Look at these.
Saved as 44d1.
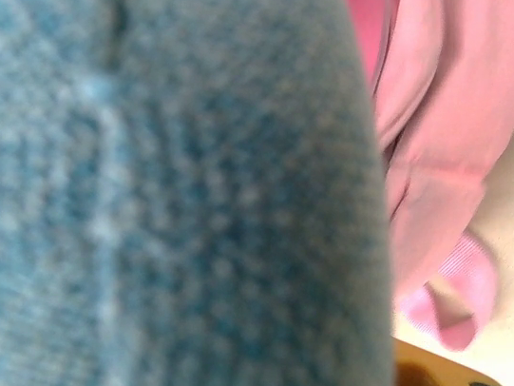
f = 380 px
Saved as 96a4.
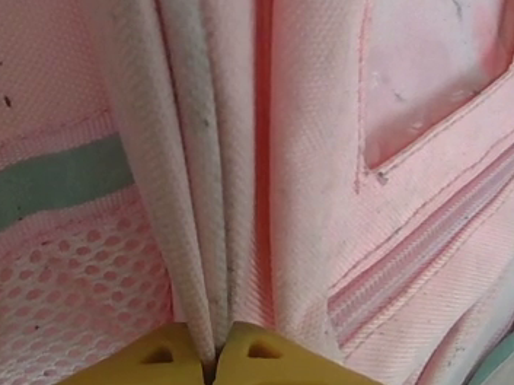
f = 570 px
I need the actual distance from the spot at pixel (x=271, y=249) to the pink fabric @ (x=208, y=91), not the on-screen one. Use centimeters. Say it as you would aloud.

four centimetres

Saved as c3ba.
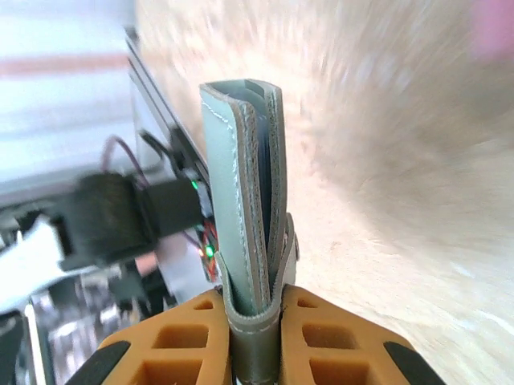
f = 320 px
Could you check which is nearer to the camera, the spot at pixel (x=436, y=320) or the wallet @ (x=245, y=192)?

the wallet @ (x=245, y=192)

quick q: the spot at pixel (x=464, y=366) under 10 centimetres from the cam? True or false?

false

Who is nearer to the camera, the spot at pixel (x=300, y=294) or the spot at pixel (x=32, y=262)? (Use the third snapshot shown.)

the spot at pixel (x=300, y=294)

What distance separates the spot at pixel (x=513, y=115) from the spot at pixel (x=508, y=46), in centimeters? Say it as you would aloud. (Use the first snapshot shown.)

three centimetres

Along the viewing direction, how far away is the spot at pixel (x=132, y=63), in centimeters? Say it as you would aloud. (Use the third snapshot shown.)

fifty-one centimetres

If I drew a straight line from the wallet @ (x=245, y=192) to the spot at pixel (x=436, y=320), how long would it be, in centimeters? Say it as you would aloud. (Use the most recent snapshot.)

thirteen centimetres

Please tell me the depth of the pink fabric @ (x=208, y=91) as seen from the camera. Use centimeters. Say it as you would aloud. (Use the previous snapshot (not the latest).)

seven centimetres

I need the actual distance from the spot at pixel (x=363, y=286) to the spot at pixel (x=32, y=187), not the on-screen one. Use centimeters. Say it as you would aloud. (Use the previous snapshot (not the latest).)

twelve centimetres

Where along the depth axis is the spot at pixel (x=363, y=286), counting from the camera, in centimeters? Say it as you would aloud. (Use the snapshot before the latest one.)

eighteen centimetres

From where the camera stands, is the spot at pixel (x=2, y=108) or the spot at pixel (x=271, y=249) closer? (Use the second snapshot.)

the spot at pixel (x=2, y=108)

